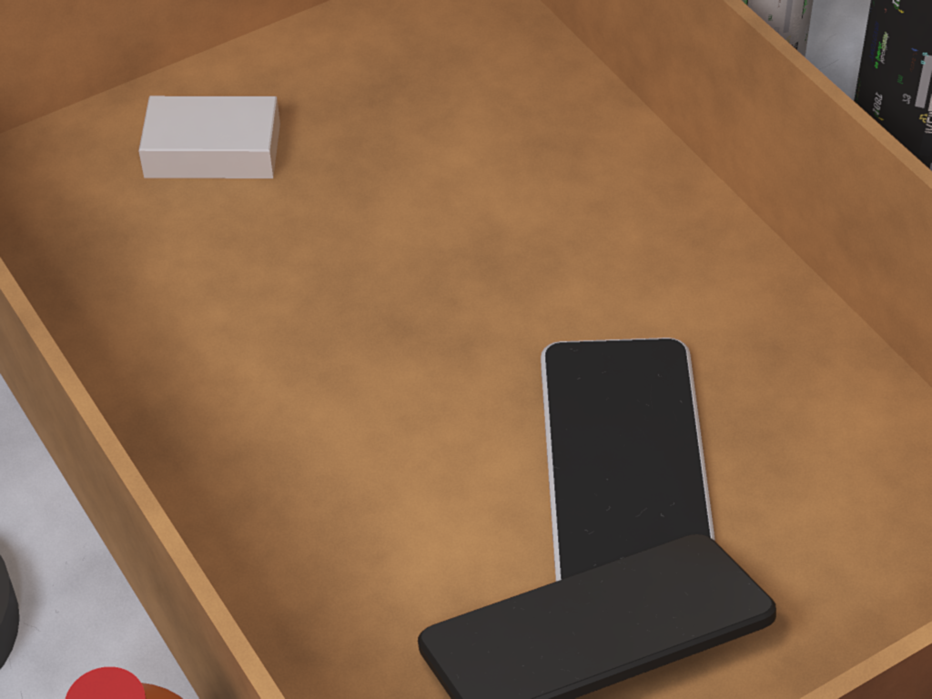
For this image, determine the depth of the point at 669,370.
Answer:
Approx. 100.8 centimetres
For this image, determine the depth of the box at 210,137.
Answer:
Approx. 110.5 centimetres
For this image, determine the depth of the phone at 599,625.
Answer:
Approx. 88.2 centimetres
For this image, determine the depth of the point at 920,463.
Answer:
Approx. 97.7 centimetres
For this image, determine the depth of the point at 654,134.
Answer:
Approx. 113.2 centimetres
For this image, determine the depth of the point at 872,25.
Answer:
Approx. 106.4 centimetres
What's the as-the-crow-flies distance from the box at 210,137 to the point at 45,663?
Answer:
Approx. 32.6 centimetres
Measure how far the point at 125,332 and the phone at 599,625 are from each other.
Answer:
Approx. 31.4 centimetres
